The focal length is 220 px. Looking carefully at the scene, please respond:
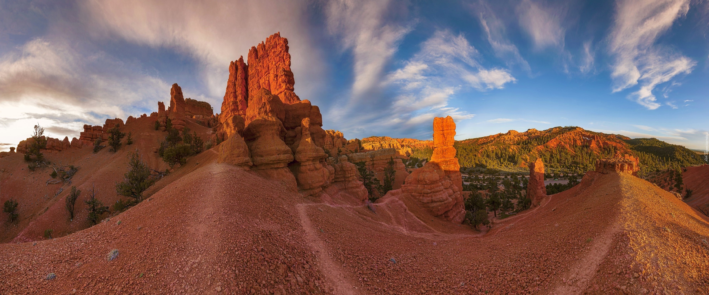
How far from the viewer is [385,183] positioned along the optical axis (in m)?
38.8

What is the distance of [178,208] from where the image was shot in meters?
9.02

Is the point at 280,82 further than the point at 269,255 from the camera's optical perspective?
Yes

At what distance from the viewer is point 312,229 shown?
10469mm

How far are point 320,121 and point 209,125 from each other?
134ft

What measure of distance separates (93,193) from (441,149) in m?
38.8

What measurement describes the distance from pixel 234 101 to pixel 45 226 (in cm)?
3946

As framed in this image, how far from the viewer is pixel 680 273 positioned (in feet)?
19.8

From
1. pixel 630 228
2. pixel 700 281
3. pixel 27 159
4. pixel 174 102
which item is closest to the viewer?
pixel 700 281

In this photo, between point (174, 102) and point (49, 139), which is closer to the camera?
point (49, 139)

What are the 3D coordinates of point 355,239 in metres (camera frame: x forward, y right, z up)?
(11.02, 0.05, -4.71)

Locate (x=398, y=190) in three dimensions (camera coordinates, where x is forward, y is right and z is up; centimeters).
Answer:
(2648, 536, -532)

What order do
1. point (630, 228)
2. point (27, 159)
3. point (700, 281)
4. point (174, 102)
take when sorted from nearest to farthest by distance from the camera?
point (700, 281)
point (630, 228)
point (27, 159)
point (174, 102)

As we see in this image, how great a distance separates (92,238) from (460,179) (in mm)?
32978

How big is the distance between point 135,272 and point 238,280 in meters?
3.16

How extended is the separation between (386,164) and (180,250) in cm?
5026

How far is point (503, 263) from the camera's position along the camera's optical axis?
29.4 ft

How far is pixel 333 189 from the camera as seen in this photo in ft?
70.9

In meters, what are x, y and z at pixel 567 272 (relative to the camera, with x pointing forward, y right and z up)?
(7.29, 7.19, -4.22)

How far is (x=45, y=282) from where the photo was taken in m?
6.00

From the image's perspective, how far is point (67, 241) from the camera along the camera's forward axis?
8086 millimetres

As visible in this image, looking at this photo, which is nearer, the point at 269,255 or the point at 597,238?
the point at 269,255

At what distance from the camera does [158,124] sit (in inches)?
1419
